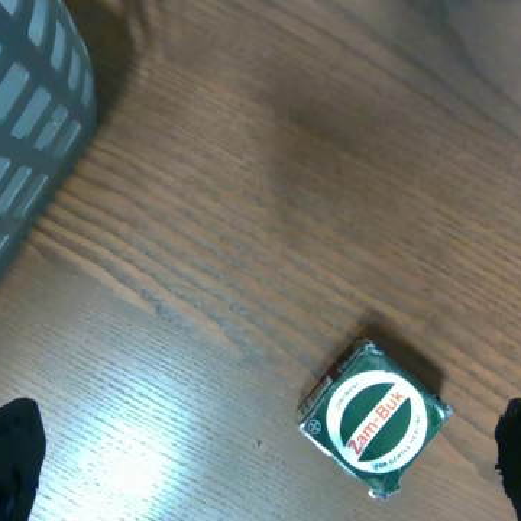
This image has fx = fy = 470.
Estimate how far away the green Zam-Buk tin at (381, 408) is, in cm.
26.0
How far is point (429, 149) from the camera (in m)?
0.293
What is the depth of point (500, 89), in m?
0.295
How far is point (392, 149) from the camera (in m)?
0.293
